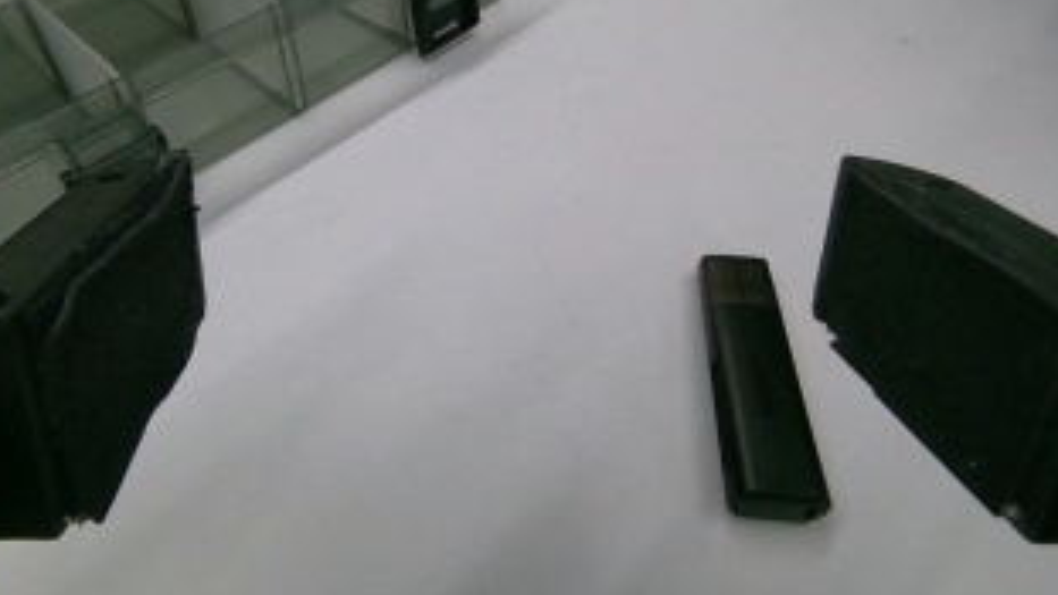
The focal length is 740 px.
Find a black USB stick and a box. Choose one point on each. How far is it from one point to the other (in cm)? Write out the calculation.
Black USB stick: pixel (777, 487), depth ≈ 13.7 cm
Box: pixel (117, 5), depth ≈ 28.6 cm
Difference in the image plane ≈ 23.1 cm
Depth difference = 28.6 - 13.7 = 14.9 cm
Distance = √(difference in the image plane² + depth difference²) = √(23.1² + 14.9²) = 27.5 cm
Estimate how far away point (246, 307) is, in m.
0.183
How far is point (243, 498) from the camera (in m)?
0.149
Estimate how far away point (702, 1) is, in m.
0.278
